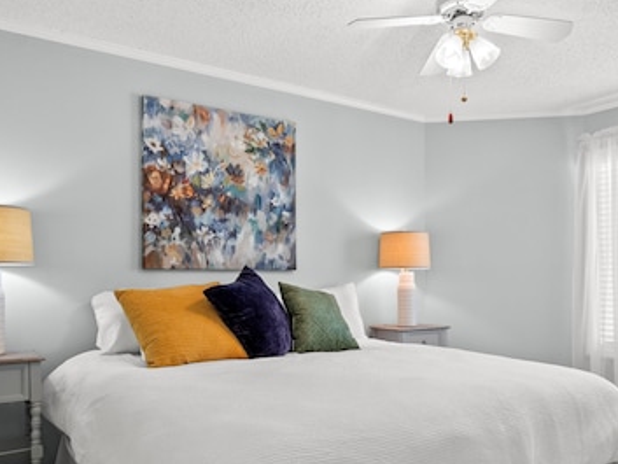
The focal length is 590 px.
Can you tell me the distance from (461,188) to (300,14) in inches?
93.5

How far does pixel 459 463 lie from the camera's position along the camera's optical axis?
1.80 metres

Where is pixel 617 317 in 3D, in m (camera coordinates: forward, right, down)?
(4.25, 2.35, 0.65)

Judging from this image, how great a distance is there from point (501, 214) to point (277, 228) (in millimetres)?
1973

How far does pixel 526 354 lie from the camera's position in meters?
4.68

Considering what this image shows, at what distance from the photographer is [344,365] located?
105 inches

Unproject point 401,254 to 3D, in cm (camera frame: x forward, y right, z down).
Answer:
(441, 71, 18)

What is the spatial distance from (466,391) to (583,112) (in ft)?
11.3

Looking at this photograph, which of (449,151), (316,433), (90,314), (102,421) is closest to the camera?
(316,433)

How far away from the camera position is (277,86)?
4262 millimetres

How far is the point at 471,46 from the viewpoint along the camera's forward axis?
8.90 feet

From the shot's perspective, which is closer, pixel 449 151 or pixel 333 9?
pixel 333 9

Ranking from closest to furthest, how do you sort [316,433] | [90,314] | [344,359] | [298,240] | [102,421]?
[316,433] < [102,421] < [344,359] < [90,314] < [298,240]

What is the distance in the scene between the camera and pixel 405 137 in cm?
498

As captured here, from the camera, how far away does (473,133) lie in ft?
16.3

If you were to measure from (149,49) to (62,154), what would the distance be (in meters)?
0.82

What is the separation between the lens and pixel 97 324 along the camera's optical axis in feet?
11.3

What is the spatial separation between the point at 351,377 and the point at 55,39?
2.56 metres

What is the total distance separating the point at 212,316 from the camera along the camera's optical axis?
3.06m

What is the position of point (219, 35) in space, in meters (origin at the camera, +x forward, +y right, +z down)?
(3.47, -0.49, -1.10)

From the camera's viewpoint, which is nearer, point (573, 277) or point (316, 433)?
point (316, 433)

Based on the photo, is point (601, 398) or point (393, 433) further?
point (601, 398)

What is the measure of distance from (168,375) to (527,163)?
3.57 meters
